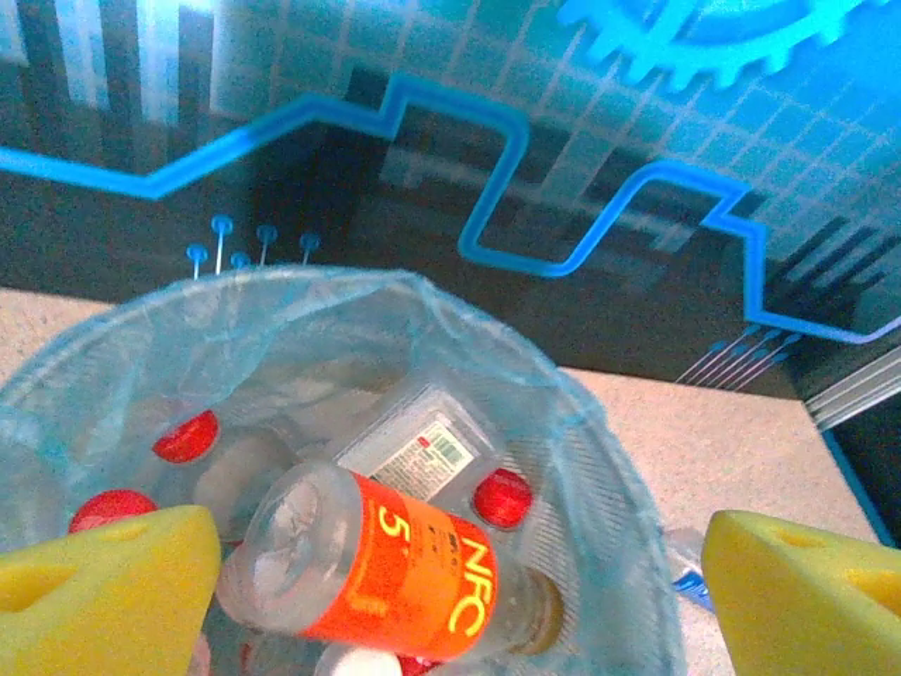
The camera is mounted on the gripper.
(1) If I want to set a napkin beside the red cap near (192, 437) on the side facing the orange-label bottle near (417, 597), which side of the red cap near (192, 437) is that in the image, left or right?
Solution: right
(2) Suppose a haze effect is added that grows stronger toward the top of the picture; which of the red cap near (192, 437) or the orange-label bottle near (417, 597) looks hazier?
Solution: the red cap
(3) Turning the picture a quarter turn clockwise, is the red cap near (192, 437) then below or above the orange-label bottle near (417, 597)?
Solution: above
